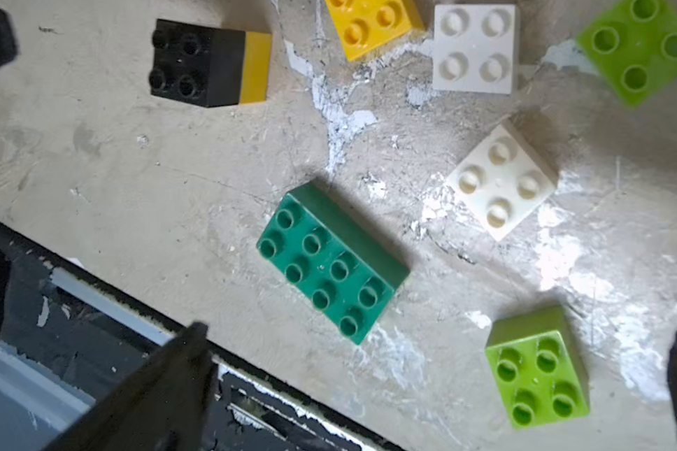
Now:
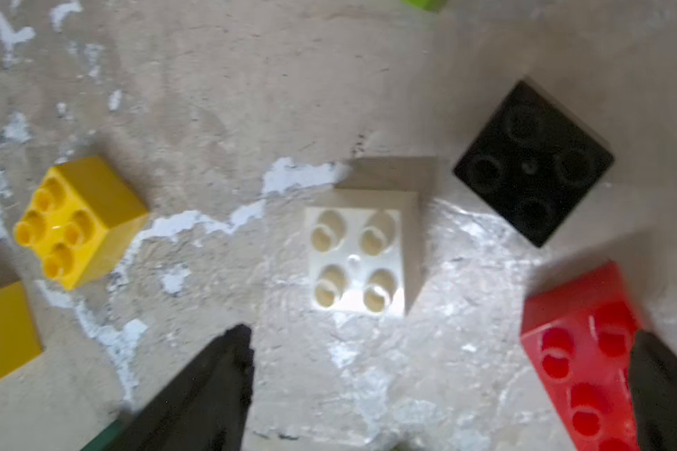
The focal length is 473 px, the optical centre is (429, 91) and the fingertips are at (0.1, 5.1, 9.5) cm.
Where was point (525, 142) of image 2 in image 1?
out of view
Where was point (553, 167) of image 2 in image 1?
out of view
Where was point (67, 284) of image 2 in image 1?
[346, 55]
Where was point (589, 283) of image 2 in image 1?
out of view
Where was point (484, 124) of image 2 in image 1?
out of view
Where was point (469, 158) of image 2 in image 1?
out of view
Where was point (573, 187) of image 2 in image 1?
out of view
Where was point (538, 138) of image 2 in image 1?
out of view
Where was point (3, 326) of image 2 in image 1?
[255, 64]
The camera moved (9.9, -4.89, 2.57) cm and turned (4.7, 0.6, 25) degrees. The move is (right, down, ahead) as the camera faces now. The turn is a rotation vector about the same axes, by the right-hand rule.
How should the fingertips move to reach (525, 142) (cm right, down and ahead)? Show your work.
Same point in image 1: out of view, so can't triangulate
Depth ~ 12.3 cm
Right of the camera = (x - centre x) * depth / focal length = (525 - 429) * 12.3 / 473 = 2.5 cm
Down from the camera = (y - centre y) * depth / focal length = (142 - 91) * 12.3 / 473 = 1.3 cm
From the fingertips = (right, down, depth) - fingertips = (2.5, 1.3, 12.3) - (0.1, 5.1, 9.5) = (2.4, -3.8, 2.8) cm
Would the fingertips close on that exact spot? no
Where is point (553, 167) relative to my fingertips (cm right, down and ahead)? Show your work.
Same point in image 1: out of view, so can't triangulate
Depth ~ 12.7 cm
Right of the camera = (x - centre x) * depth / focal length = (553 - 429) * 12.7 / 473 = 3.3 cm
Down from the camera = (y - centre y) * depth / focal length = (167 - 91) * 12.7 / 473 = 2.0 cm
From the fingertips = (right, down, depth) - fingertips = (3.3, 2.0, 12.7) - (0.1, 5.1, 9.5) = (3.2, -3.1, 3.2) cm
Would the fingertips close on that exact spot? no
